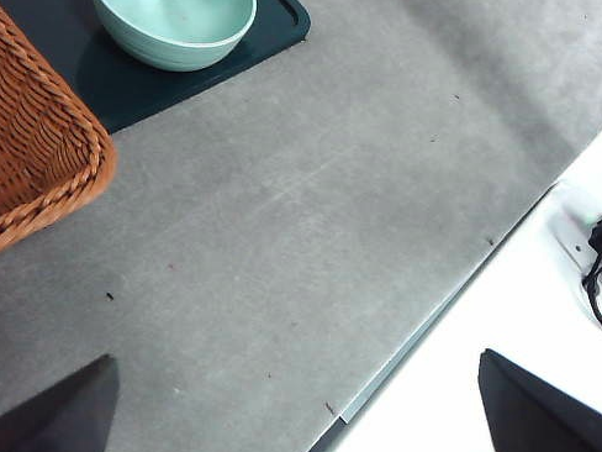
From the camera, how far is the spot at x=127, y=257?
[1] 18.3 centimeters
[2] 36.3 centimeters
2
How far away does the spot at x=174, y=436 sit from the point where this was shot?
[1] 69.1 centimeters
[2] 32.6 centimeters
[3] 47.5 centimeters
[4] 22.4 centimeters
2
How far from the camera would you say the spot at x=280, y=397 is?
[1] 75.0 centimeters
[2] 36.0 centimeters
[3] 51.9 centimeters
2
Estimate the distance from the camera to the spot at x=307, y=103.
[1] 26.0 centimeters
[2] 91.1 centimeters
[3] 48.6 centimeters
3
